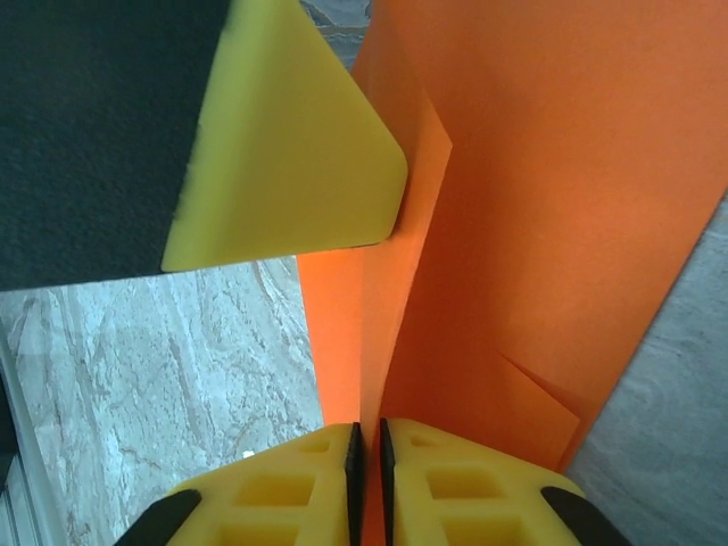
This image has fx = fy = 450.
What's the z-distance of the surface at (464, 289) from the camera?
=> Around 0.095 m
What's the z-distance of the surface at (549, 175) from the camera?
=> Around 0.086 m
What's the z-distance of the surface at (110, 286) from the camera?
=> Around 0.219 m
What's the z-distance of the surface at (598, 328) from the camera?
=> Around 0.078 m
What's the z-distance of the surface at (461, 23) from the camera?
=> Around 0.103 m
